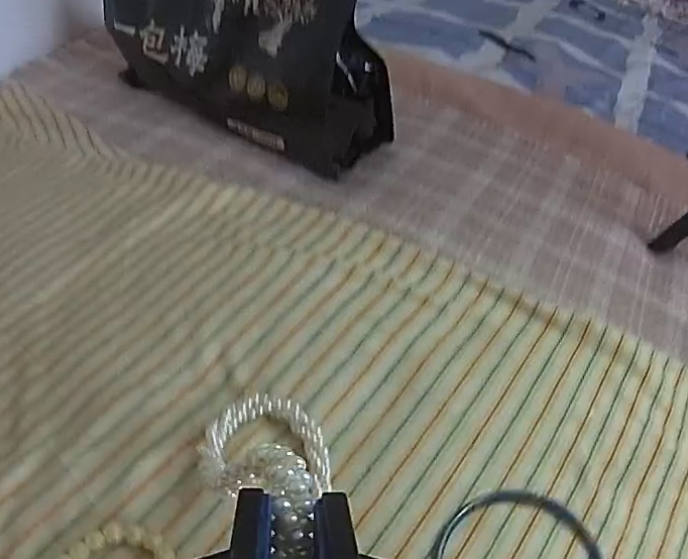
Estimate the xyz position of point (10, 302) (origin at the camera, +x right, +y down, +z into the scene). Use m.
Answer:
(-0.163, 0.008, 0.274)

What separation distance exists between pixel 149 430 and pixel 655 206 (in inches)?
14.20

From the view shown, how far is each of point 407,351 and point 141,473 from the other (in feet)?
0.416

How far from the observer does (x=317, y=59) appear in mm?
331

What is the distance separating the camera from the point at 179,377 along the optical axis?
0.834 feet

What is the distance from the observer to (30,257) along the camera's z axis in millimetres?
297

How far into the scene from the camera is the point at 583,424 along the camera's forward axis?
255mm

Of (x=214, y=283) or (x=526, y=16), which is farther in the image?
(x=526, y=16)

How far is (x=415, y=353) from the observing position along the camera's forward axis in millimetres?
276

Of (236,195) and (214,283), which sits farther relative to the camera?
(236,195)

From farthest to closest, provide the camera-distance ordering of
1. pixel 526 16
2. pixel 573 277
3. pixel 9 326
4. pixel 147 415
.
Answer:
pixel 526 16, pixel 573 277, pixel 9 326, pixel 147 415

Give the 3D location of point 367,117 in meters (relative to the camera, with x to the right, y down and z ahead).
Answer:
(0.016, -0.100, 0.375)

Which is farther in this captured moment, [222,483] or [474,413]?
[474,413]

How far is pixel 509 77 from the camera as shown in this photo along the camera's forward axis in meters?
0.552

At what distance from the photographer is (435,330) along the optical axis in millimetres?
288

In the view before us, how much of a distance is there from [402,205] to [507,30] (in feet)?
1.393

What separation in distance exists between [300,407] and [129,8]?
1.112ft

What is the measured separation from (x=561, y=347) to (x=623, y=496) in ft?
0.268

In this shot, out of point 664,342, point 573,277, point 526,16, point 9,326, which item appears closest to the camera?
point 9,326

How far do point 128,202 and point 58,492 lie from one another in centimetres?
18.1

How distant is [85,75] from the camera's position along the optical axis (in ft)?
1.535

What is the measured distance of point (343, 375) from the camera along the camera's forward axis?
26.4cm

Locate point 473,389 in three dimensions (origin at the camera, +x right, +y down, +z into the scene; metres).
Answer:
(0.057, 0.047, 0.263)
